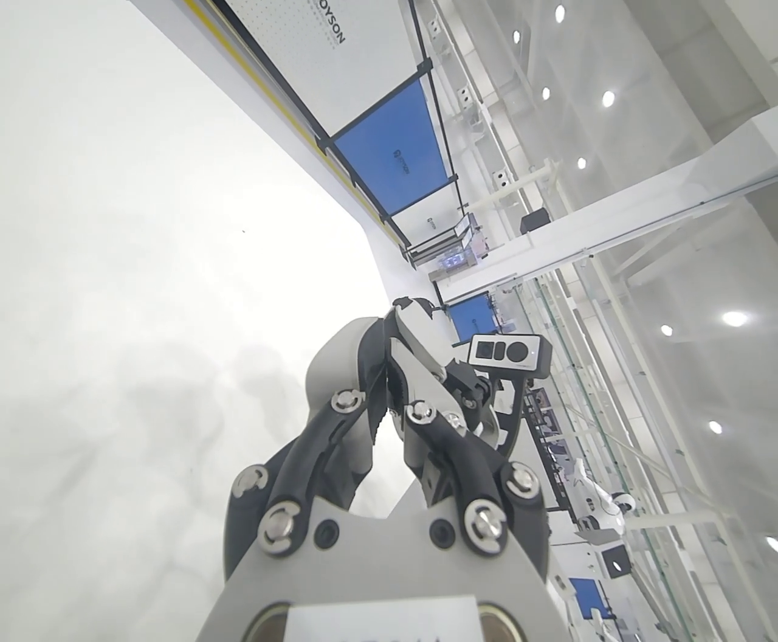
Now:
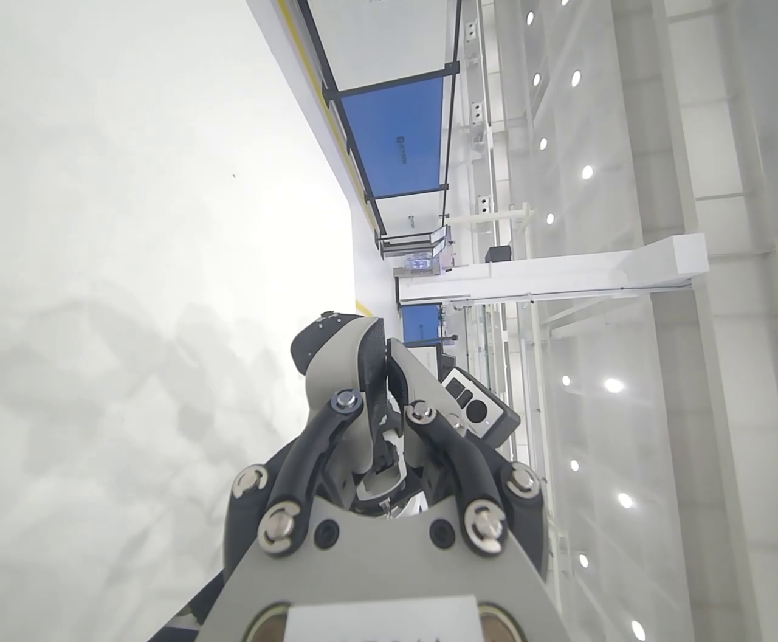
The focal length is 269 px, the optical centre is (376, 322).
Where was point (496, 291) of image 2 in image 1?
[544, 259]
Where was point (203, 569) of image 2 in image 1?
hidden
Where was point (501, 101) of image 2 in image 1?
[486, 74]
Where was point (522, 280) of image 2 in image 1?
[571, 237]
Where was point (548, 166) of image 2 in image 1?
[560, 112]
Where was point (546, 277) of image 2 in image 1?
[599, 225]
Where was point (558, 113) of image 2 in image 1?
[551, 56]
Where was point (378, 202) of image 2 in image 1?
[394, 218]
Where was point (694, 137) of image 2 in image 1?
out of view
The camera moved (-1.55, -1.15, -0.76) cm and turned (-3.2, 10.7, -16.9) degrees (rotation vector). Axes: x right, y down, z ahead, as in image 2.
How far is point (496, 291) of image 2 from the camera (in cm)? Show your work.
Match in image 1: (544, 259)
Lens distortion: small
With the camera's turn undone = (544, 259) rotated by (3.2, -10.7, 16.9) degrees = (494, 290)
Disparity in x = 494 - 496 = -2 px, too small to triangulate
Estimated depth ≈ 298.3 cm
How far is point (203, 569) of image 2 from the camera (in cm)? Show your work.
Match in image 1: hidden, so can't triangulate
Estimated depth ≈ 22.3 cm
